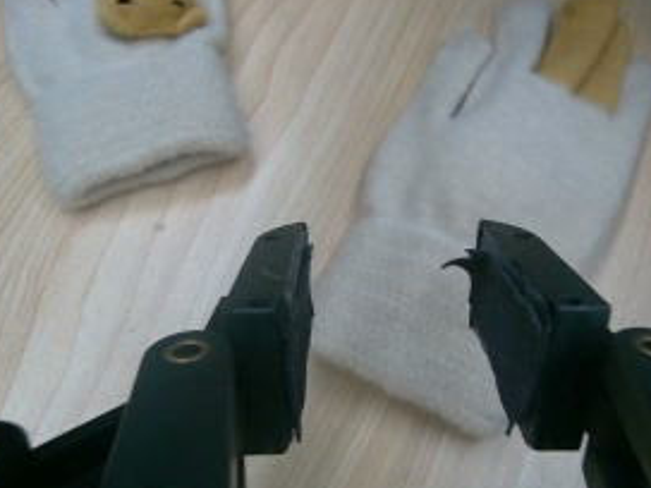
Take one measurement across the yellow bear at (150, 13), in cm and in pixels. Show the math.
True size ≈ 4.0 cm
Edges: (99, 13), (204, 13)
Size in the image = 204 - 99 = 105 px
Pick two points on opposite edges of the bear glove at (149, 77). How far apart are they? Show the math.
True size ≈ 7.6 cm
Edges: (29, 99), (222, 64)
Size in the image = √((222 - 29)² + (99 - 64)²) = 196 px
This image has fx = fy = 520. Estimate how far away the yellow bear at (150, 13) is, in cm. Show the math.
Depth = focal length · true size / size in the image = 520 · 4.0 / 105 = 19.8 cm
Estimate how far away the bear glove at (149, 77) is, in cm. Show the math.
Depth = focal length · true size / size in the image = 520 · 7.6 / 196 = 20.2 cm
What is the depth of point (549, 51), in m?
0.213
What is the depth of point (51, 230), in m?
0.192
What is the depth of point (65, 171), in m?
0.183
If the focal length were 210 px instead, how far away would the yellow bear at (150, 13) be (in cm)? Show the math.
Depth = focal length · true size / size in the image = 210 · 4.0 / 105 = 8.0 cm
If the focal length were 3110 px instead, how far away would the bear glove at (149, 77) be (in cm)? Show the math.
Depth = focal length · true size / size in the image = 3110 · 7.6 / 196 = 120.6 cm
